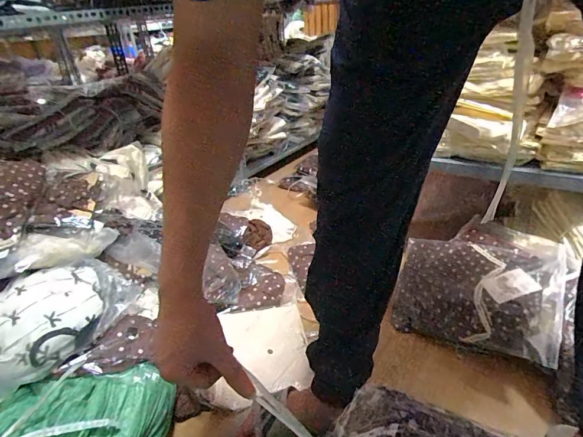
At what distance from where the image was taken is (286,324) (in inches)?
34.32

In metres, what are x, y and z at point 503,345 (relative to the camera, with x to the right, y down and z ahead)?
(0.397, 0.238, 0.702)

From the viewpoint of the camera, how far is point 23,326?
1.765ft

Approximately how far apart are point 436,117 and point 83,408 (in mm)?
634

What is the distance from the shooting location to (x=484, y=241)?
899 mm

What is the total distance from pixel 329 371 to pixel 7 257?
554 millimetres

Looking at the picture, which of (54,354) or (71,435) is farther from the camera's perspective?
(54,354)

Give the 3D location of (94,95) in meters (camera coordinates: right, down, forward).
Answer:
(-0.748, -0.466, 1.392)

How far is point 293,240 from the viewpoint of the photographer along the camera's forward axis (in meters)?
1.243

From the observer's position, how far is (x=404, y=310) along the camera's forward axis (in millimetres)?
866

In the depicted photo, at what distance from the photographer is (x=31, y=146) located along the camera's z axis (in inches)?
45.33

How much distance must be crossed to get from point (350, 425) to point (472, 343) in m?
0.416

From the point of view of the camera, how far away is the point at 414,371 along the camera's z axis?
794 millimetres

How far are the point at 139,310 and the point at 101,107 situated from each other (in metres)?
1.018

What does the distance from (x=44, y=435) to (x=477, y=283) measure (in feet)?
2.618

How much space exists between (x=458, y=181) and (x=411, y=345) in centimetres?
65.5

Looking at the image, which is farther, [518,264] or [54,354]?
[518,264]

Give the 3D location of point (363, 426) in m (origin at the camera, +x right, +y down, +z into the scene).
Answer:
(0.083, 0.241, 0.431)

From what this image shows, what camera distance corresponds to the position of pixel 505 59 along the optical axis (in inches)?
29.94

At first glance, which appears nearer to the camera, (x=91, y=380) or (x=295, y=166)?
(x=91, y=380)

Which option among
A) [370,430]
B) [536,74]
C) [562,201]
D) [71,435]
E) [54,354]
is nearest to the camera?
[370,430]

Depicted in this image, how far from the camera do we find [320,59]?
6.969 feet

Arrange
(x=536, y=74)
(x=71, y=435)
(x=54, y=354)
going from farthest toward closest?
1. (x=536, y=74)
2. (x=54, y=354)
3. (x=71, y=435)
